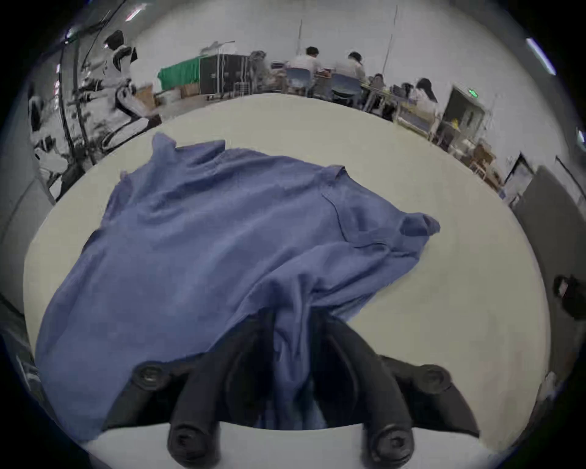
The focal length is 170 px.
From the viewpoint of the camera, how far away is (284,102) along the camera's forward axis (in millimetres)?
644

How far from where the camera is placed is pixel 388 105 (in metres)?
2.817

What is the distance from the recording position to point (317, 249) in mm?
166

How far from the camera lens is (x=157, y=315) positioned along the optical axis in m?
0.106

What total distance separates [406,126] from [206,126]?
2.608m

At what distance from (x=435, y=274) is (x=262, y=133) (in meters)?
0.389

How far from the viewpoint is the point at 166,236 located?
159 millimetres

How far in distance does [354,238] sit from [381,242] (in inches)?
1.23

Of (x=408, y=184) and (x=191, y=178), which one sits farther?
(x=408, y=184)

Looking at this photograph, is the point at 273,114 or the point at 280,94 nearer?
the point at 273,114

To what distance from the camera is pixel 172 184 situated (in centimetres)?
19.1

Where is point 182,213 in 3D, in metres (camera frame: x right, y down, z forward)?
(-0.132, -0.026, 0.180)

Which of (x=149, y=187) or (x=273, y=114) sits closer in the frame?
(x=149, y=187)

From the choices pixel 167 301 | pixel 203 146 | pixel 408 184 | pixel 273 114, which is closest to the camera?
pixel 167 301

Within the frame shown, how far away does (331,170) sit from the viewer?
0.695ft

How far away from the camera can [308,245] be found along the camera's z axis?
0.560ft

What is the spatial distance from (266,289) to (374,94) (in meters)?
3.478

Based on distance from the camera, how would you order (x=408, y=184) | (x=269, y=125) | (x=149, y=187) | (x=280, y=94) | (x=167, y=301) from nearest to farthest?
(x=167, y=301) → (x=149, y=187) → (x=408, y=184) → (x=269, y=125) → (x=280, y=94)

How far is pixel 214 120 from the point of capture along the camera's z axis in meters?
0.392

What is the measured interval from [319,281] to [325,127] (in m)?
0.426

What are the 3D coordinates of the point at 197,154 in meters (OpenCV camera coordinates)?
(-0.143, -0.120, 0.216)

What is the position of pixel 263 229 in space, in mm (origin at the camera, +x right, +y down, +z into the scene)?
(-30, -6, 175)

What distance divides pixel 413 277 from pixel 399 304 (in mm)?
43
